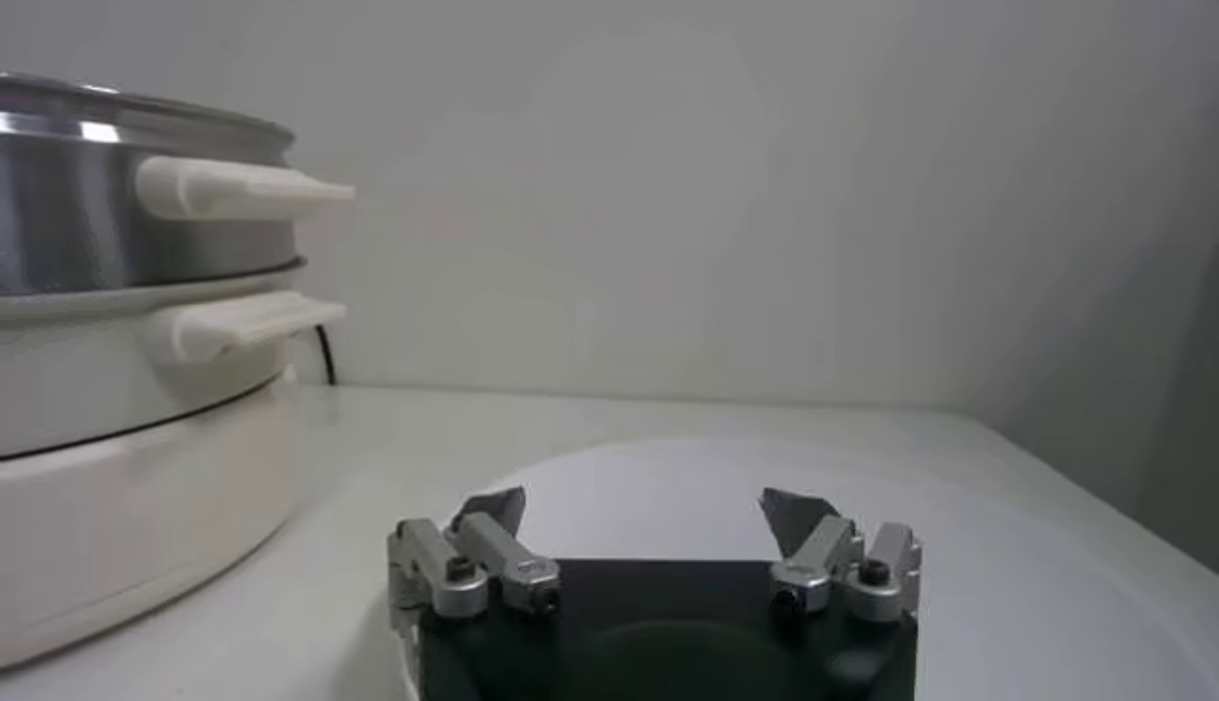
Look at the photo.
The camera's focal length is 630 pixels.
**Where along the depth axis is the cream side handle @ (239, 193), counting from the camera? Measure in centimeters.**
The z-distance from the camera to the cream side handle @ (239, 193) is 25.0 centimeters.

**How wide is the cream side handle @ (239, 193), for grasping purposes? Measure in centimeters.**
To grasp the cream side handle @ (239, 193), the gripper must open about 2.3 centimeters.

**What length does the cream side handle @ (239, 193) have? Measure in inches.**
In the real world, the longest dimension of the cream side handle @ (239, 193) is about 3.6 inches.

